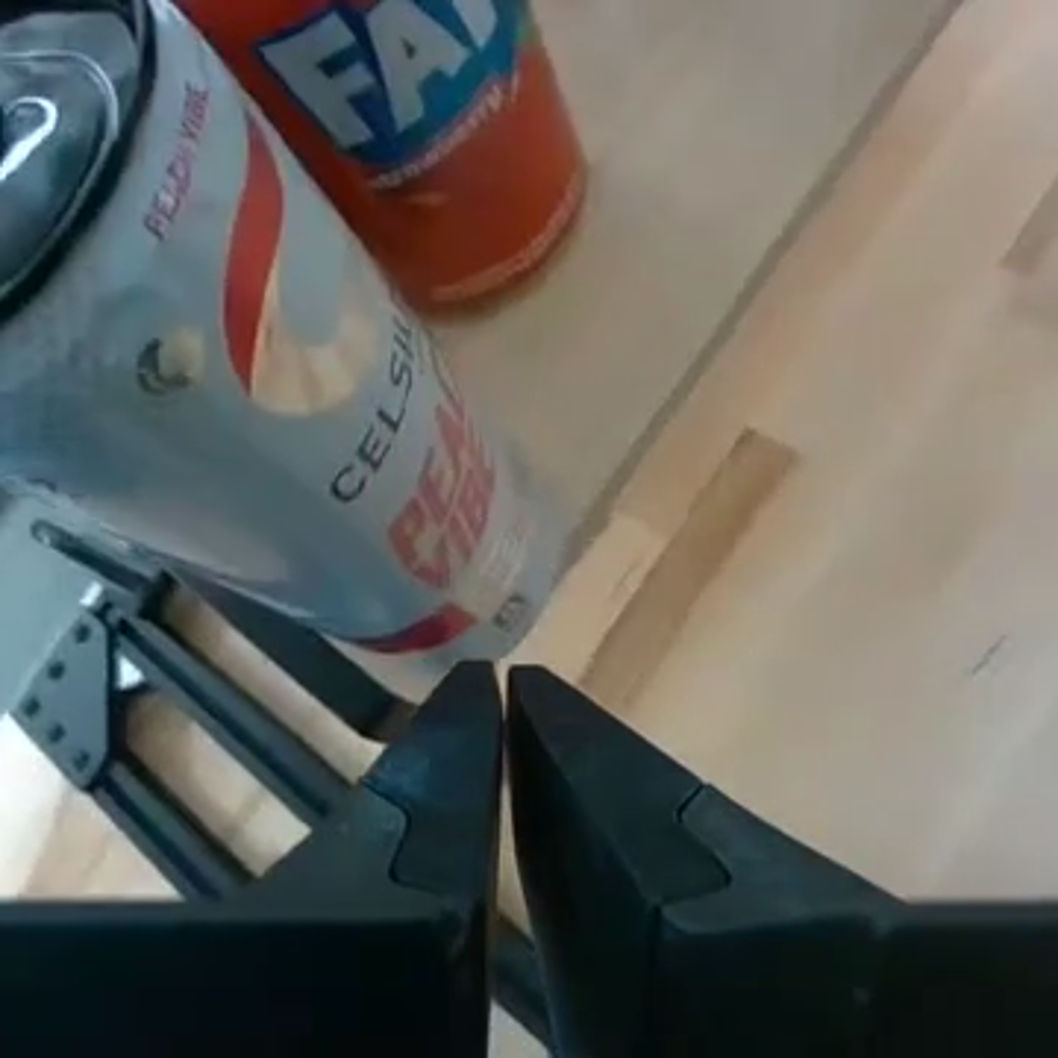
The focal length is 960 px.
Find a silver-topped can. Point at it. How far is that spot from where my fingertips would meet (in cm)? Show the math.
Where the fingertips would meet: at (502, 704), depth ≈ 11.0 cm
Silver-topped can: at (63, 274), depth ≈ 8.8 cm
Forward = object depth - fingertip depth = 8.8 - 11.0 = -2.2 cm
Right of the fingertips ≈ -4.3 cm
Down from the fingertips ≈ -4.3 cm
Total distance = √(forward² + right² + down²) = √((-2.2)² + (-4.3)² + (-4.3)²) = 6.5 cm
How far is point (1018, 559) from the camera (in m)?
0.308
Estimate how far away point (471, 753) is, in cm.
7.9
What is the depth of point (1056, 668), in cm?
29.5
